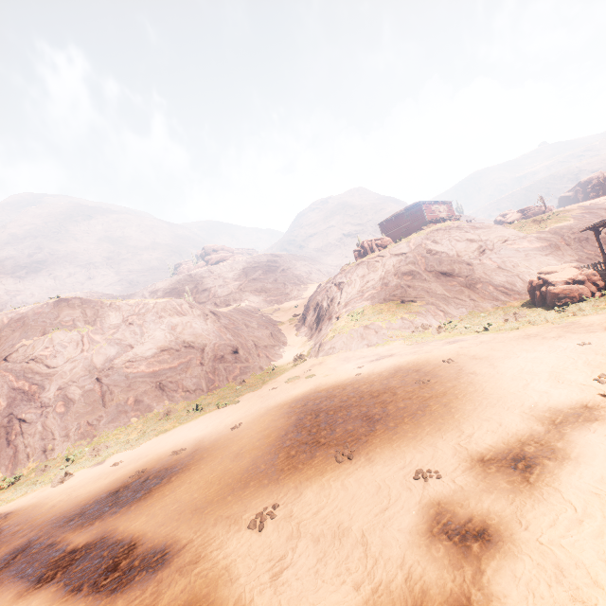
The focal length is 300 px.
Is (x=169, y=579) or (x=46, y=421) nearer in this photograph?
(x=169, y=579)

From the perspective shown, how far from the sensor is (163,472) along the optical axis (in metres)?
11.2

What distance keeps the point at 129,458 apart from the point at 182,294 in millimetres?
50516

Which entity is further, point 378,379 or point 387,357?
point 387,357

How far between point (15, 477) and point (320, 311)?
26.1m

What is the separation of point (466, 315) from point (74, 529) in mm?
23557

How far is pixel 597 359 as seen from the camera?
902 cm

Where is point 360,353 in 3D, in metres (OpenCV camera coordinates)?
(3.93, 3.48, 20.80)

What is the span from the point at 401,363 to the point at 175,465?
1119 cm

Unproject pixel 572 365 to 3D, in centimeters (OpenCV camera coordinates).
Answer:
(818, 188, 920)

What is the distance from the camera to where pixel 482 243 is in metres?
27.2

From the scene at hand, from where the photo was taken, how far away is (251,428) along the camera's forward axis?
13.0 meters

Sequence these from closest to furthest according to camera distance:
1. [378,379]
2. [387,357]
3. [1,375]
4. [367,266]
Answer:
[378,379] → [387,357] → [1,375] → [367,266]

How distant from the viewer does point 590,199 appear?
60906 millimetres

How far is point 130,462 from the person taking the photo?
537 inches

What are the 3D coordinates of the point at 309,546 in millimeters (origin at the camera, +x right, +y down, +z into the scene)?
(109, 4338, 5391)

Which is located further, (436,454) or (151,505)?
(151,505)

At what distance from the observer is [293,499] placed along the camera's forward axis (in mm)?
6965

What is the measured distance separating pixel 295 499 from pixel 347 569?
2.43 metres

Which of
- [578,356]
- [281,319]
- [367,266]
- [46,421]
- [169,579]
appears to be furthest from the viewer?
[281,319]

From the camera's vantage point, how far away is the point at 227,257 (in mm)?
68625

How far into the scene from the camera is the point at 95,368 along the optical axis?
2305cm

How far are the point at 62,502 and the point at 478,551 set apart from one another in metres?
14.0
